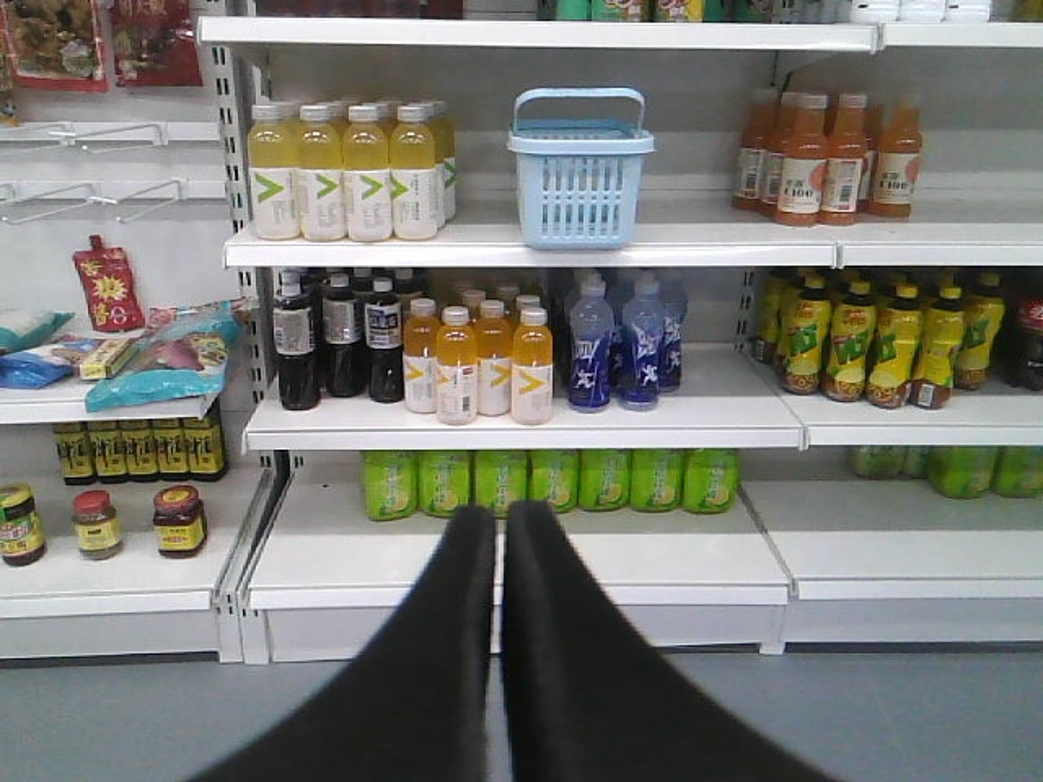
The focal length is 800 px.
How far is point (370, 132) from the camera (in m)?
1.117
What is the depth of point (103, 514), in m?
1.337
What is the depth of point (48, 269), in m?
1.486
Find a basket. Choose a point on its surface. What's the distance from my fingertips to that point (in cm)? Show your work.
Where the fingertips would meet: at (503, 560), depth ≈ 12.0 cm
Basket: at (582, 181), depth ≈ 109.7 cm
Forward = object depth - fingertip depth = 109.7 - 12.0 = 97.7 cm
Right of the fingertips ≈ 11.0 cm
Down from the fingertips ≈ -27.4 cm
Straight-line distance = sqrt(forward^2 + right^2 + down^2) = sqrt(97.7^2 + 11.0^2 + (-27.4)^2) = 102.1 cm
